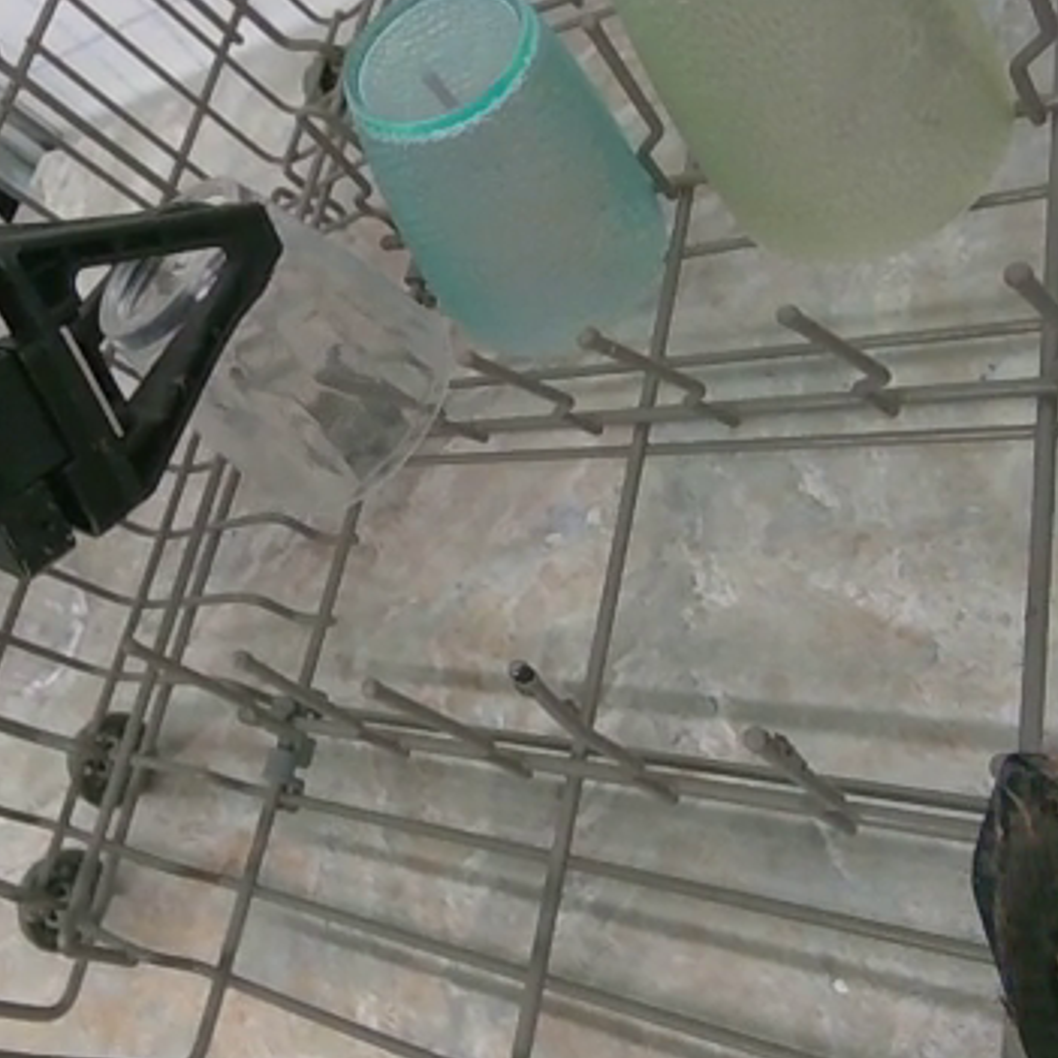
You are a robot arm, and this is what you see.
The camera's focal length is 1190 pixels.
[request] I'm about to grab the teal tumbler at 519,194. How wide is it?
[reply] About 2.5 in
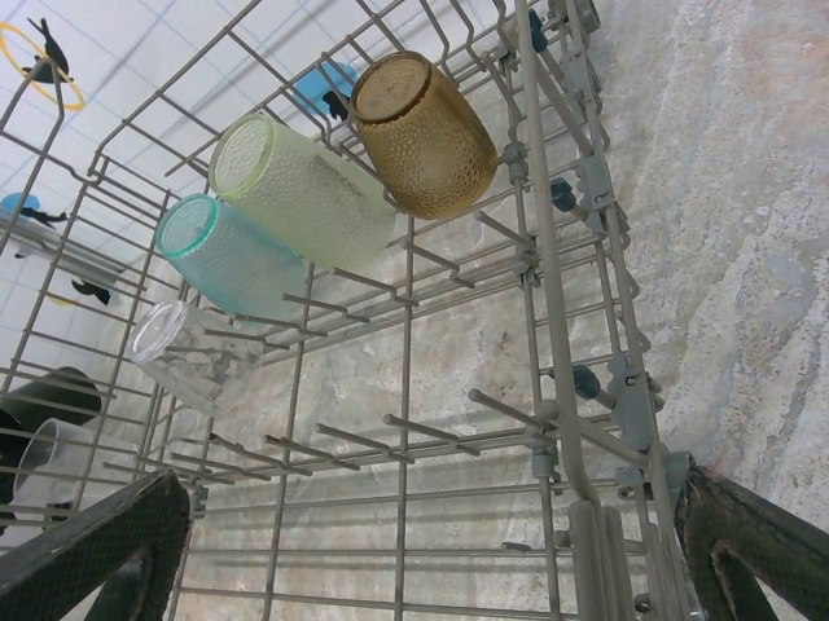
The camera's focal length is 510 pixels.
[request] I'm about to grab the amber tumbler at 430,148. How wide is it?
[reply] About 2.5 in
